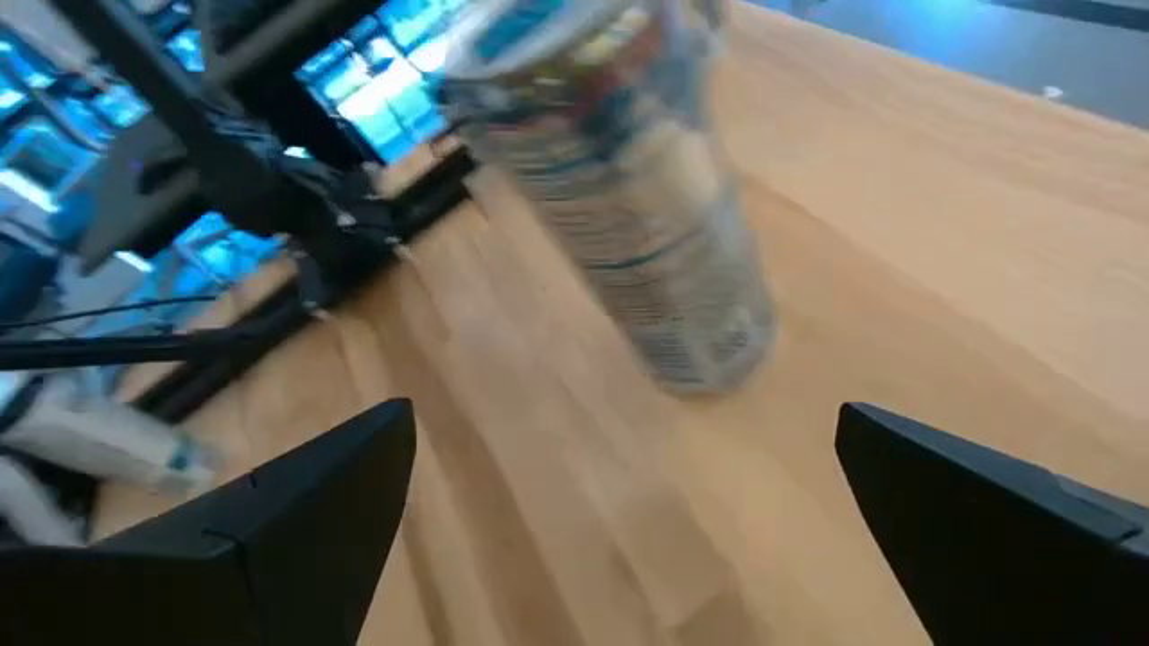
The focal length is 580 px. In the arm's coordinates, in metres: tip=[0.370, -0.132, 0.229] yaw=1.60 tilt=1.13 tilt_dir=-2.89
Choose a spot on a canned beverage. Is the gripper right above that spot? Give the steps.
Canned beverage: pixel (571, 92)
Going straight down, the gripper lands: below the picture
Gap right in the picture ≈ 0.005 m
Gap up in the picture ≈ 0.049 m
Picture right, in the arm's axes = (cos(yaw), sin(yaw)) = (cos(1.60), sin(1.60)) = (-0.029, 1.000)
Picture up, in the arm's axes = (-sin(yaw), cos(yaw)) = (-1.000, -0.029)
Move = gap right × picture right + gap up × picture up = 0.005 × (-0.029, 1.000) + 0.049 × (-1.000, -0.029) = (-0.049, 0.004) m
New position = tip + move = (0.370, -0.132) + (-0.049, 0.004) = (0.321, -0.128) m
Distance to move = √((-0.049)² + 0.004²) = 0.049 m
Lined up (within 0.02 m)? 0.049 ≥ 0.02, so no
